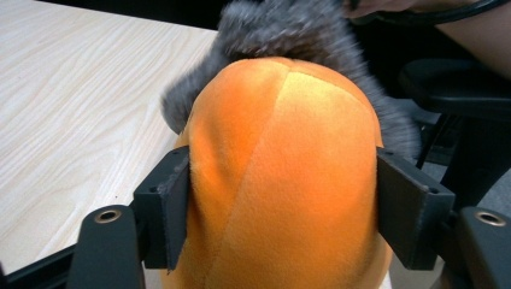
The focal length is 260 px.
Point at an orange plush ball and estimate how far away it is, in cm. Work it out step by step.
Position in the image: (281, 135)
Edges: (191, 173), (375, 173)
Size in the image = 375 - 191 = 184 px
Physical size ≈ 5.9 cm
Depth = focal length · physical size / size in the image = 260 · 5.9 / 184 = 8.3 cm
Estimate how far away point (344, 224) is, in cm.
7.8
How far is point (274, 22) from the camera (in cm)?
11.4
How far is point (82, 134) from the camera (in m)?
0.24
